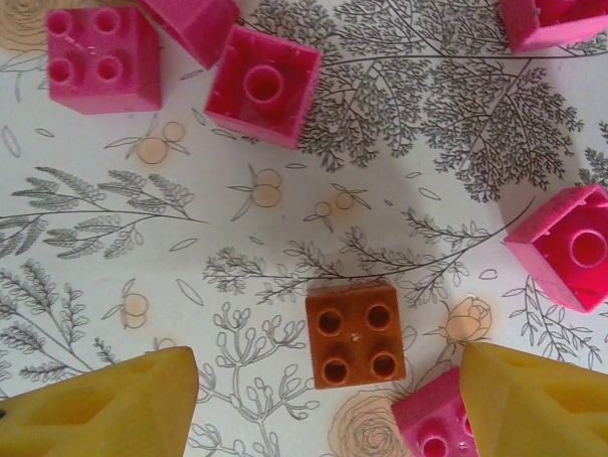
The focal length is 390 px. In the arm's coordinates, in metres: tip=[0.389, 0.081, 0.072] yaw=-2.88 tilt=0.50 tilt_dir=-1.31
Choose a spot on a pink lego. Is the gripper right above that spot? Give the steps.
Pink lego: at (432, 432)
Going straight down, the gripper lands at: (328, 330)
Gap right in the image ~ 0.034 m
Gap up in the image ~ -0.036 m
Image right, in the arm's axes = (cos(yaw), sin(yaw)) = (cos(-2.88), sin(-2.88)) = (-0.966, -0.259)
Image up, in the arm's axes = (-sin(yaw), cos(yaw)) = (0.259, -0.966)
Move = gap right * image right + gap up * image up = 0.034 * (-0.966, -0.259) + (-0.036) * (0.259, -0.966) = (-0.042, 0.026) m
Target = tip + move = (0.389, 0.081) + (-0.042, 0.026) = (0.347, 0.107) m
Length of the move = sqrt((-0.042)**2 + 0.026**2) = 0.049 m
Lined up (within 0.02 m)? 0.049 >= 0.02, so no
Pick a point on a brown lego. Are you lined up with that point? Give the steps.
Brown lego: at (355, 334)
Going straight down, the gripper lands at: (328, 330)
Gap right in the image ~ 0.009 m
Gap up in the image ~ -0.002 m
Image right, in the arm's axes = (cos(yaw), sin(yaw)) = (cos(-2.88), sin(-2.88)) = (-0.966, -0.259)
Image up, in the arm's axes = (-sin(yaw), cos(yaw)) = (0.259, -0.966)
Move = gap right * image right + gap up * image up = 0.009 * (-0.966, -0.259) + (-0.002) * (0.259, -0.966) = (-0.009, 0.000) m
Target = tip + move = (0.389, 0.081) + (-0.009, 0.000) = (0.380, 0.081) m
Length of the move = sqrt((-0.009)**2 + 0.000**2) = 0.009 m
Lined up (within 0.02 m)? 0.009 < 0.02, so yes
